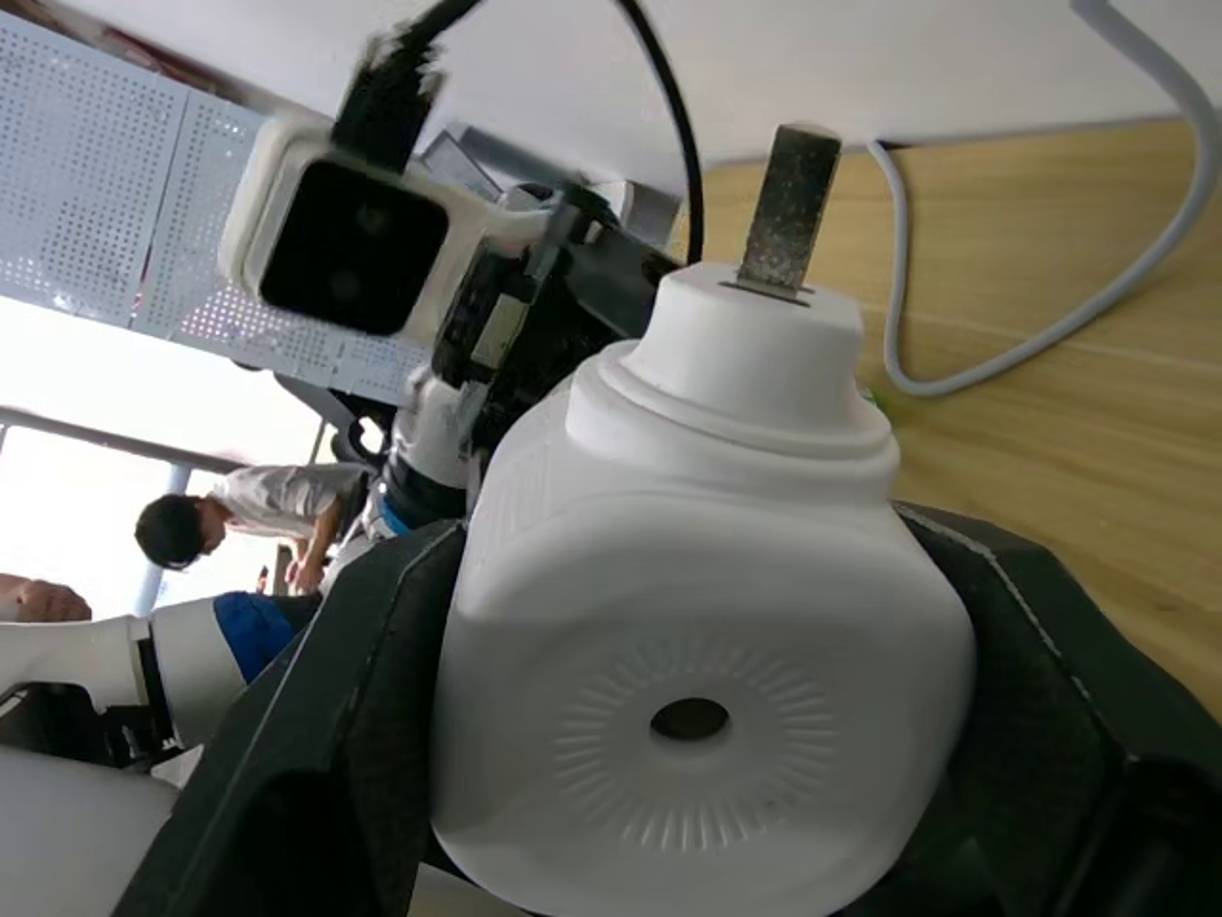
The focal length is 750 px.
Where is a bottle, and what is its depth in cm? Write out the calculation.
Pixel: (707, 677)
Opposite edges: (457, 590), (951, 590)
Apparent span = 951 − 457 = 494 px
Physical span ≈ 4.9 cm
Depth = focal length × physical span ÷ apparent span = 750 × 4.9 ÷ 494 = 7.4 cm
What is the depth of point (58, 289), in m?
1.177
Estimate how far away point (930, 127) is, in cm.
45.1
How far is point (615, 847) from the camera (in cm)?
8.5
